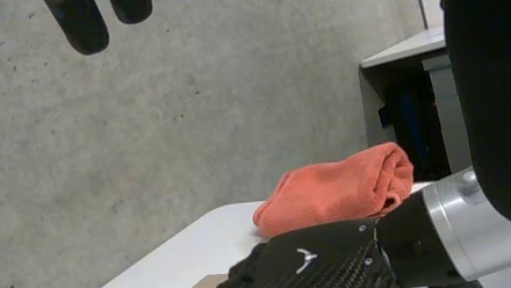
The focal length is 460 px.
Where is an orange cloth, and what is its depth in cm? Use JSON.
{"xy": [367, 185], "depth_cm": 60.5}
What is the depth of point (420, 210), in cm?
27.8
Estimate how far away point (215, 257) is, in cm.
70.9
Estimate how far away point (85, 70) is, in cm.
78.1
